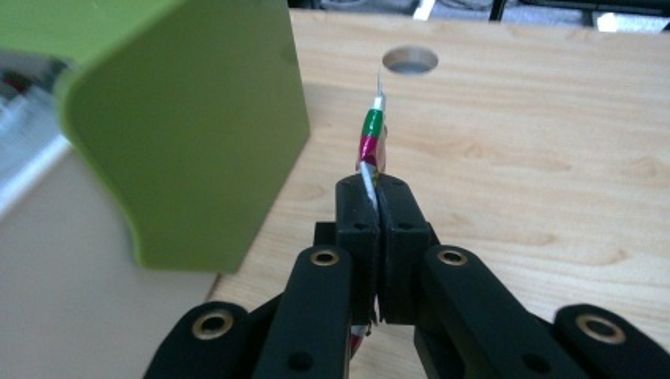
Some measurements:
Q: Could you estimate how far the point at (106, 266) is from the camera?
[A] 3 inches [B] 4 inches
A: [B]
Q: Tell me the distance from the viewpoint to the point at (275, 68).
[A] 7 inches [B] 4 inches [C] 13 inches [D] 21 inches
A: [A]
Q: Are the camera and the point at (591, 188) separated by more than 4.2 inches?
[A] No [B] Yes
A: [B]
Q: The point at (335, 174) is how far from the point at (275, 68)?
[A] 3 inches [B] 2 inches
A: [A]
